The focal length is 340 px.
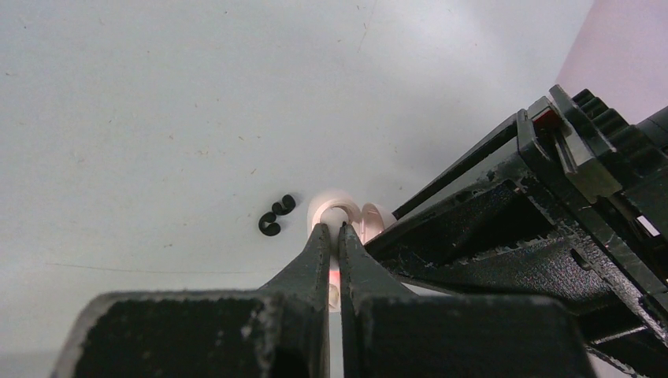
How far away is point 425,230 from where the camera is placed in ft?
0.397

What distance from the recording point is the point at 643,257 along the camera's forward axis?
0.084 metres

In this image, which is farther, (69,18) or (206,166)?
(206,166)

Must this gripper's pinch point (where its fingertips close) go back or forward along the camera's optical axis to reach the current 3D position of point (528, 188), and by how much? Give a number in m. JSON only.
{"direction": "back", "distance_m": 0.061}

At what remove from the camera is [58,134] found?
0.258 meters

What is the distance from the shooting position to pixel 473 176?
0.105 meters

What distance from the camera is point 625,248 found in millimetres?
82

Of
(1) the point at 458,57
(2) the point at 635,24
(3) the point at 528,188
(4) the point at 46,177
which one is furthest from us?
(2) the point at 635,24

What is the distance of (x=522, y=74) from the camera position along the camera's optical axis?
0.522 m

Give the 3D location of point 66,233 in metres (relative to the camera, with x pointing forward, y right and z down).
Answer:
(0.283, -0.228, 0.036)

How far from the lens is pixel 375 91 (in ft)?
1.291

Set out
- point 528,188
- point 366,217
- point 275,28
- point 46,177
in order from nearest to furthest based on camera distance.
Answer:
point 528,188 → point 366,217 → point 46,177 → point 275,28

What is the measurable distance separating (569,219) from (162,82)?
0.300m

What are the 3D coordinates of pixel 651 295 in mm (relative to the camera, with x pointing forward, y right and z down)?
(86, 81, 27)

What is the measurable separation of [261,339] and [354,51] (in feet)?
1.213

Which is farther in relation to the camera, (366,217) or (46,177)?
(46,177)

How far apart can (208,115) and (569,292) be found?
29.6 cm

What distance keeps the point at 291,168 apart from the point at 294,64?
0.354 ft

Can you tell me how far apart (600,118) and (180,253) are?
0.349m

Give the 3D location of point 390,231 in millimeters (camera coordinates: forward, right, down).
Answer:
(132, 21, 16)

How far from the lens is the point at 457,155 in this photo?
0.511 m

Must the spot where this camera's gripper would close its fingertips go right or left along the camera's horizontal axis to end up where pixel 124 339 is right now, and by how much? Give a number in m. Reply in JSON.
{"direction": "left", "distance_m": 0.019}

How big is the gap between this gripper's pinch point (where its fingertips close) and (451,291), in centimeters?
5.4

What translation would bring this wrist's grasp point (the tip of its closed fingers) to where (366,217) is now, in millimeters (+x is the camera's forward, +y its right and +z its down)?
(5, 14, -5)

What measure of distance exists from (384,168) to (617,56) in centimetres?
41.3

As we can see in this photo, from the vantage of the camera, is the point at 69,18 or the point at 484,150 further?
the point at 69,18

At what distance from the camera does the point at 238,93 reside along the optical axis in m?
0.316
